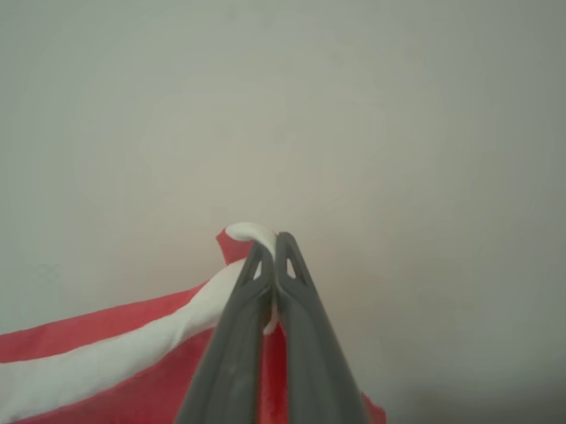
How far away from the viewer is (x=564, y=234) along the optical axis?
22.4cm

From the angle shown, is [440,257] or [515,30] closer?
[515,30]

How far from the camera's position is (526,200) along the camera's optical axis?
0.22m

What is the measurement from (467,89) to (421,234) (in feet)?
0.38

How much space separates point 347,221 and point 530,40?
17.7 cm

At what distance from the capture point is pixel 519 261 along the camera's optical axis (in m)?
0.24

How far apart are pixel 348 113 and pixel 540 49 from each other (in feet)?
0.43

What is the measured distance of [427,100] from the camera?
0.21m

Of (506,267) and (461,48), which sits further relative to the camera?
(506,267)

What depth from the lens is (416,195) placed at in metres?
0.24

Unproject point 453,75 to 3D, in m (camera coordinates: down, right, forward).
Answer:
(-0.095, 0.118, 0.206)

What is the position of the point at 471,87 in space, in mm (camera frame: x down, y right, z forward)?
(-85, 129, 202)

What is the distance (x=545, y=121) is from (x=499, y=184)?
0.05 metres

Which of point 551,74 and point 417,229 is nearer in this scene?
point 551,74

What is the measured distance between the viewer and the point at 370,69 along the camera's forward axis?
23.3 cm

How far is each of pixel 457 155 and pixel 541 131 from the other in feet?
0.18

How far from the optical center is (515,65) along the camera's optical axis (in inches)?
7.61

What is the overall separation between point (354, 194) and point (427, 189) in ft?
0.19

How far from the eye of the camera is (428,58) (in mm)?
215

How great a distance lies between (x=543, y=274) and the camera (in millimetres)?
245

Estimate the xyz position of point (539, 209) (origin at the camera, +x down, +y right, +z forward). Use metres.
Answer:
(-0.002, 0.200, 0.220)
